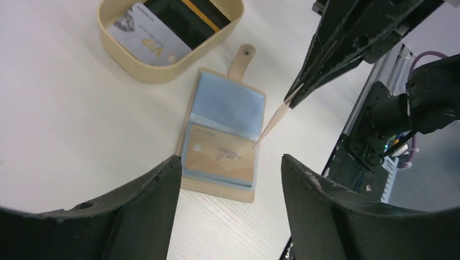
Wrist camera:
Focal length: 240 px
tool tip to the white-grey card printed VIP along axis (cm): 18.6
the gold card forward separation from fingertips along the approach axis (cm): 7.6
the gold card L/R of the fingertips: left
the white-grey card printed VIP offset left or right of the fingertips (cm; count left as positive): +10.8
